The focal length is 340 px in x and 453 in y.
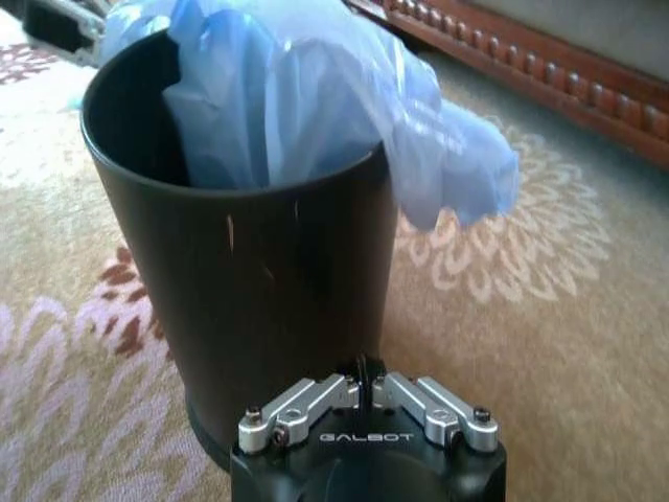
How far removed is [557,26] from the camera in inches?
23.32

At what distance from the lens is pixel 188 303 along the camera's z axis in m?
0.20

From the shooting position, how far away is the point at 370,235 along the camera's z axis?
21.0cm

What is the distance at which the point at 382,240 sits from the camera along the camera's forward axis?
22.6 centimetres

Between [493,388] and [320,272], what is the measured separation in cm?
30.6

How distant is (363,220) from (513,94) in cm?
81.3

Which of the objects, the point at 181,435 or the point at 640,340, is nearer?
the point at 181,435

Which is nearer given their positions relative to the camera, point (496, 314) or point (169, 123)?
point (169, 123)

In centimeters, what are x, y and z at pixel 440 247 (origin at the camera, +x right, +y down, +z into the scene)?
(16.2, -1.2, 53.3)

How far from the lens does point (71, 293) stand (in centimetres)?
44.3

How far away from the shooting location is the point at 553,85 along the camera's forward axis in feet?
2.00

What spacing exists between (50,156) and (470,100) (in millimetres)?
878

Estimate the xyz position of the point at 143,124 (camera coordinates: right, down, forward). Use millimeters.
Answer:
(-148, -76, 260)

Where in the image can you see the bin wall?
(272, 303)

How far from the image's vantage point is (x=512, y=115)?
77.5 cm

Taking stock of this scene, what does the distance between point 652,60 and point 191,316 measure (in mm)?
687

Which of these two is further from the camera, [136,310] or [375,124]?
[136,310]

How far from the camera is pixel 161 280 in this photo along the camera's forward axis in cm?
20.4
